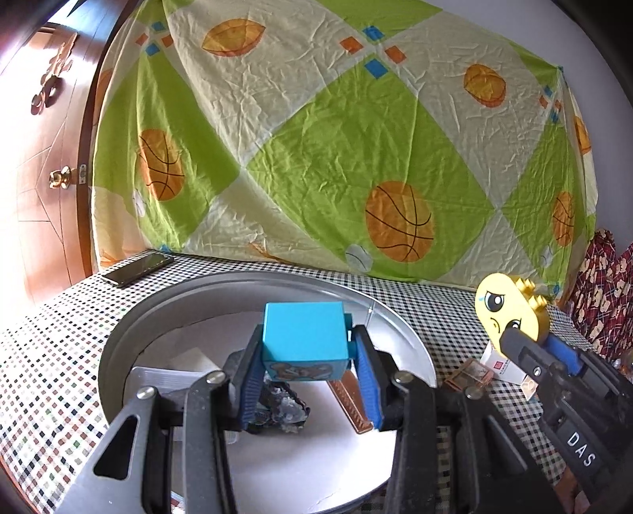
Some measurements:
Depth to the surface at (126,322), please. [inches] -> 6.4 inches
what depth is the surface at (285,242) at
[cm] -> 49.5 centimeters
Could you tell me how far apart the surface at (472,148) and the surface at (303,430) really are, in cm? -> 55.8 centimeters
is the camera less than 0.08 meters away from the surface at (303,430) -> No
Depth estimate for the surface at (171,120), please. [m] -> 0.380 meters
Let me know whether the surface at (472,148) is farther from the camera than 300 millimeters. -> Yes
